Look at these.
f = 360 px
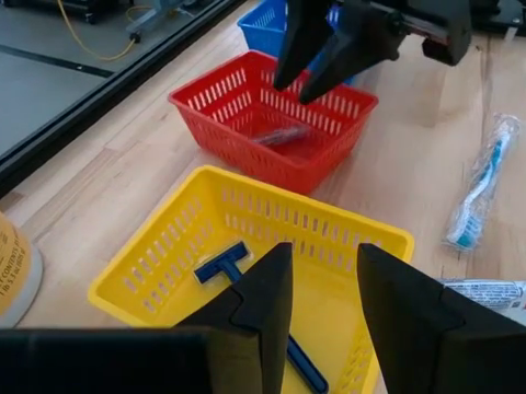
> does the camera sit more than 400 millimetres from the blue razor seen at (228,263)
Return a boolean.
false
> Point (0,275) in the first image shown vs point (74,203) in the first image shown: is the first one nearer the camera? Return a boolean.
true
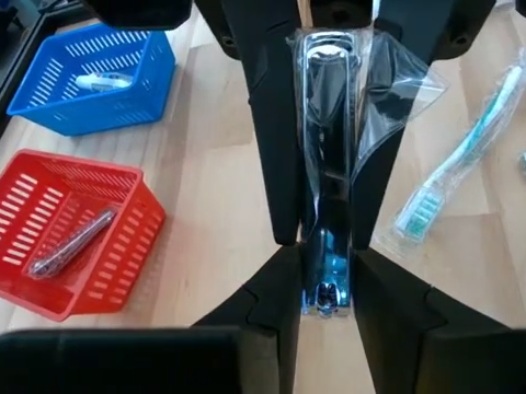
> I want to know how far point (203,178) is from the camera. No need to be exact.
The camera is 322 millimetres from point (203,178).
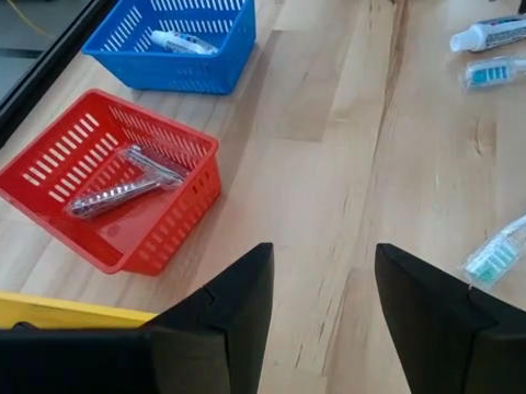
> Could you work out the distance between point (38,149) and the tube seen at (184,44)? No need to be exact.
They're about 178 millimetres apart.
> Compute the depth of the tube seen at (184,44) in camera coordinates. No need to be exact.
Approximately 384 millimetres.
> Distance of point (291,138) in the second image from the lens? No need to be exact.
The depth is 85 millimetres.
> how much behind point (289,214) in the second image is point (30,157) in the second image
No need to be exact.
248 millimetres farther.
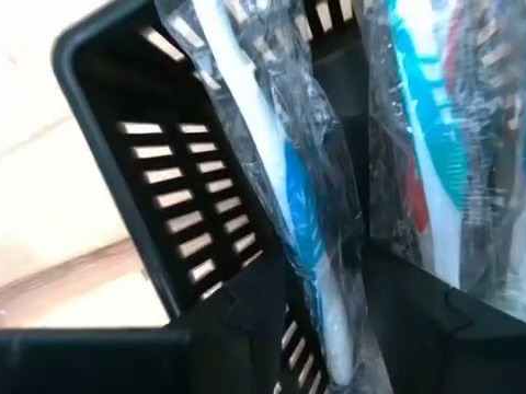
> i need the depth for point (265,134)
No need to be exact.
It's 79 millimetres away.
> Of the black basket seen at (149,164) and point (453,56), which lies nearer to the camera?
It's point (453,56).
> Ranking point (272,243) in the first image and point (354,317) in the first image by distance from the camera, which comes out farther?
Point (272,243) in the first image.
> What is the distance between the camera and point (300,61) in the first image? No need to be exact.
Maybe 281 millimetres.
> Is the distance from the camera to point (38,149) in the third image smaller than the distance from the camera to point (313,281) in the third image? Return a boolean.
false
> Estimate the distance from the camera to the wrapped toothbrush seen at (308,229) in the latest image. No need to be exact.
Looks like 84 millimetres.
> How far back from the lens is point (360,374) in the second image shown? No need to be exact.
207 millimetres from the camera.
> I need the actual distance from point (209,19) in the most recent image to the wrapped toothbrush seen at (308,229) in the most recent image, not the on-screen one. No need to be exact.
Approximately 51 millimetres.
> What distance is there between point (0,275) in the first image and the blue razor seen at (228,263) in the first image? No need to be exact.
Around 138 millimetres.
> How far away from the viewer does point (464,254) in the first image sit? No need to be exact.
255 millimetres.
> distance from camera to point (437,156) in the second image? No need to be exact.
Around 254 millimetres.
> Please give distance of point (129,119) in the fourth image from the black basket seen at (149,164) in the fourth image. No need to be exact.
Just about 13 millimetres.
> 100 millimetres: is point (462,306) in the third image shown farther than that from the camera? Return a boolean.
false
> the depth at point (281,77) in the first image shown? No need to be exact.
I'd estimate 277 millimetres.
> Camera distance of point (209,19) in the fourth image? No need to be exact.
Estimated at 77 millimetres.
